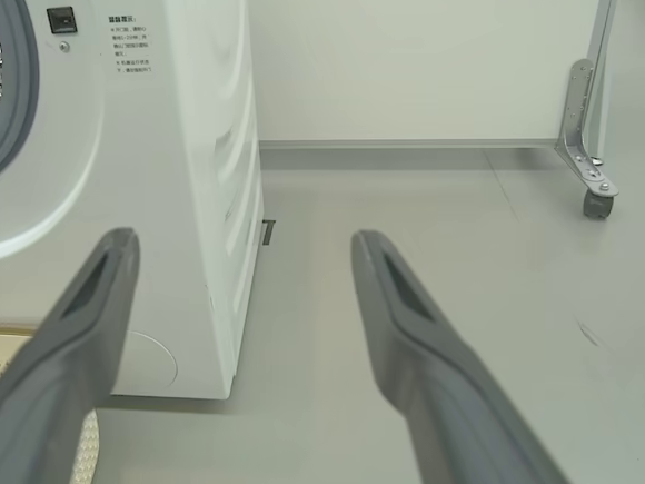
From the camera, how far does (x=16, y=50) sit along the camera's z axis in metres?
0.36

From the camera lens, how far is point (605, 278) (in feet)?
2.49

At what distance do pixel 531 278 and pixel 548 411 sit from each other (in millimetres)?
212

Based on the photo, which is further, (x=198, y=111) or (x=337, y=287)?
(x=337, y=287)

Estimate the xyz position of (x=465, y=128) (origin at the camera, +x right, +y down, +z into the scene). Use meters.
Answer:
(0.237, -0.193, 0.970)

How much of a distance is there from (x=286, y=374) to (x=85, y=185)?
1.035 ft

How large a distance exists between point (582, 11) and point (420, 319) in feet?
3.03

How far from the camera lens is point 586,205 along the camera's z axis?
879 mm

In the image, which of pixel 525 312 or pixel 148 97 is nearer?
pixel 148 97

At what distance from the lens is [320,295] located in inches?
28.72

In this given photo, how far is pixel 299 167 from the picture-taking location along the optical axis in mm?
1019

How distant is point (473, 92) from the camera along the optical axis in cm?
93.2

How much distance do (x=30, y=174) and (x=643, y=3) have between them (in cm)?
214.1

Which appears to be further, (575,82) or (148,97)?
(575,82)

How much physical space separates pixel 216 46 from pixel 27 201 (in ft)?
0.71

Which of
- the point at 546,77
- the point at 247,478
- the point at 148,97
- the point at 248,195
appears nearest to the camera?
the point at 148,97

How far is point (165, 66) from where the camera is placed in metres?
0.36

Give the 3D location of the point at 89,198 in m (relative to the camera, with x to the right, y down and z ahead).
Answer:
(-0.189, -0.034, 0.424)

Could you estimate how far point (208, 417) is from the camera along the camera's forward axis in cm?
57.1

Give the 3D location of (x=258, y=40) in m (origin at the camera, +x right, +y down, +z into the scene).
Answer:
(-0.103, -0.329, 0.874)

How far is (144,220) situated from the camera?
17.22 inches

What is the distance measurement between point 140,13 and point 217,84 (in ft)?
0.47

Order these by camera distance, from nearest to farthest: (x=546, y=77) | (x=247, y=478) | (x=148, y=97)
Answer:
(x=148, y=97) → (x=247, y=478) → (x=546, y=77)
